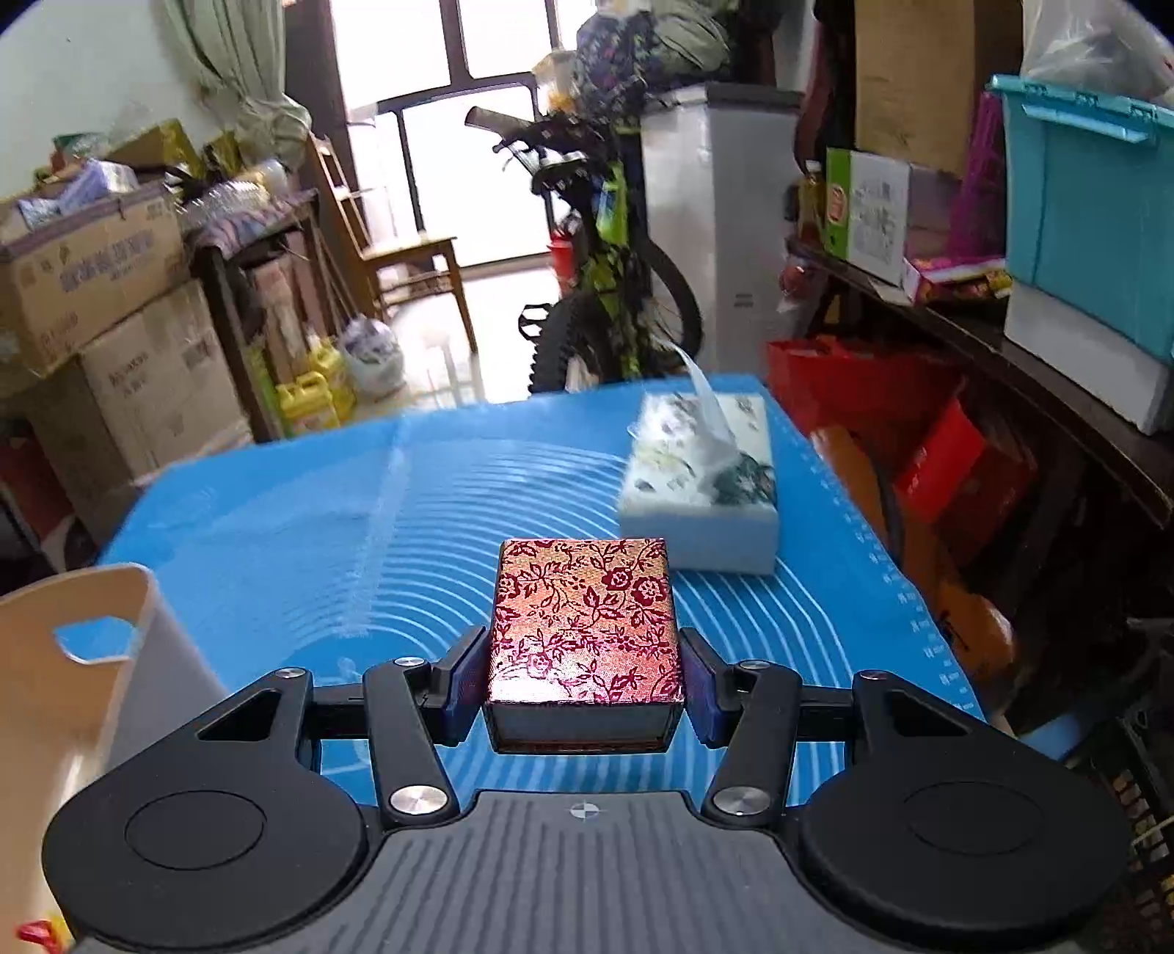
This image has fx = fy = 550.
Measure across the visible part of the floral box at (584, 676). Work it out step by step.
Physical size ≈ 5.7 cm
Endpoints: (584, 540), (584, 754)
Apparent size = 754 − 540 = 214 px
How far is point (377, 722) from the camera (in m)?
0.07
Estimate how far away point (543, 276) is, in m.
2.63
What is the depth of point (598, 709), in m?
0.12
